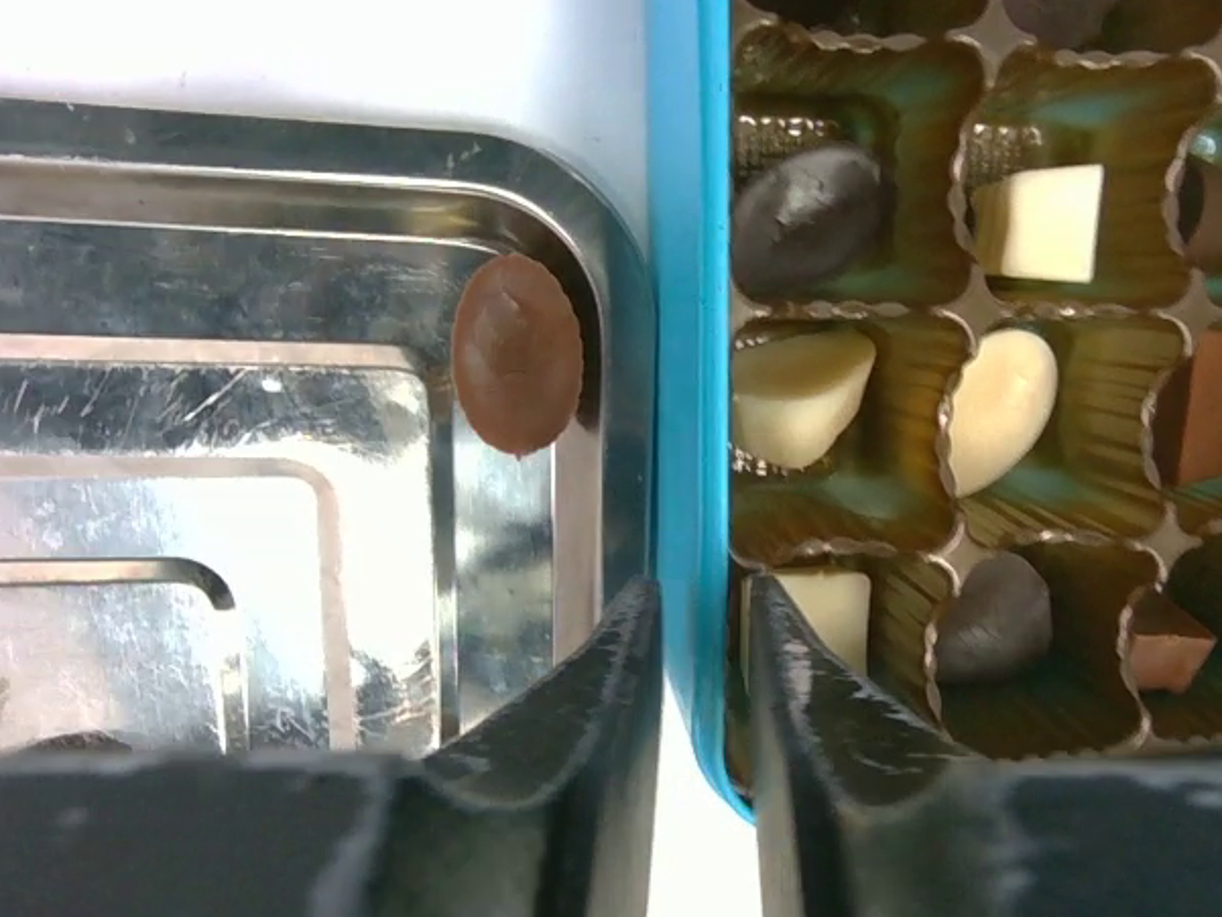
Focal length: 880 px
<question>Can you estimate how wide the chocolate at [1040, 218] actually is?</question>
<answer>2.2 cm</answer>
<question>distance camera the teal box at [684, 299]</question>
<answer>14.2 cm</answer>
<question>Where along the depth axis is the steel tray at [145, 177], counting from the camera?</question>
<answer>15.8 cm</answer>
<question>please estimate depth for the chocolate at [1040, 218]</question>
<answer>16.4 cm</answer>
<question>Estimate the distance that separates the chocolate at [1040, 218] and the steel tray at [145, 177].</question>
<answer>16.4 cm</answer>
